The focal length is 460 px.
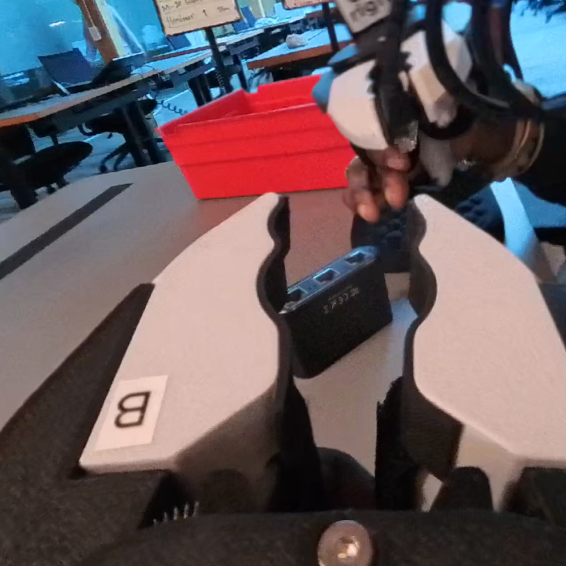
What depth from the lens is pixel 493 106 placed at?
14.0 centimetres

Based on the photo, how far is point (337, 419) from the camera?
24.9 cm

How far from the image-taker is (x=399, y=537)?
5.2 centimetres

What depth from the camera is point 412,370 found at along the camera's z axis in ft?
0.243

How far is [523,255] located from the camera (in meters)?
0.325

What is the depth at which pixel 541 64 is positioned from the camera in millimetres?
3235

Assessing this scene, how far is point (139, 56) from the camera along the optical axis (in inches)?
120.42

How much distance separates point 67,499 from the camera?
0.217 feet

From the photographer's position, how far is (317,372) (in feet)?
0.921
